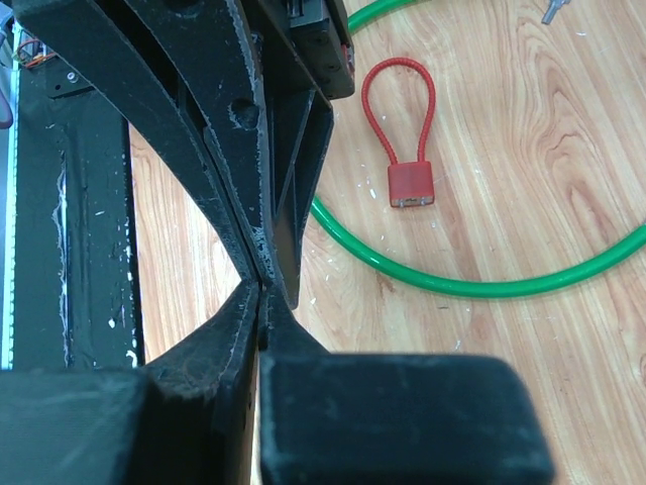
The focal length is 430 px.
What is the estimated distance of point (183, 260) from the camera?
36.5cm

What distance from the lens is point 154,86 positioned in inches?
4.11

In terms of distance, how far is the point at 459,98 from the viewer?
0.378m

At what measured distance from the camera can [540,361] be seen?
0.317 metres

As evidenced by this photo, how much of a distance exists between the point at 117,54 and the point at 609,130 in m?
0.377

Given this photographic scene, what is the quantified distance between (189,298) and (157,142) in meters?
0.256

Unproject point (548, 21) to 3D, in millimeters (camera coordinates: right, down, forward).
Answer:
(191, -189, 387)

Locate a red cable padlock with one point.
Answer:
[411, 183]

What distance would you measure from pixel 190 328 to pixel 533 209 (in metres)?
0.285

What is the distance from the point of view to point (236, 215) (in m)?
0.135

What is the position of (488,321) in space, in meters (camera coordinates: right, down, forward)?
(0.119, 0.057, 0.328)

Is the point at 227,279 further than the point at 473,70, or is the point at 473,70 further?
the point at 473,70

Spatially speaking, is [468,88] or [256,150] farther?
[468,88]

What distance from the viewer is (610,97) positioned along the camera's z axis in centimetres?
36.4

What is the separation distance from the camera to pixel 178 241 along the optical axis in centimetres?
37.0

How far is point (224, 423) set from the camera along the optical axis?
6.4cm

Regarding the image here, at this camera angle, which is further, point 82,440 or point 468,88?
point 468,88

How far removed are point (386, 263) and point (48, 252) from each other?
305mm
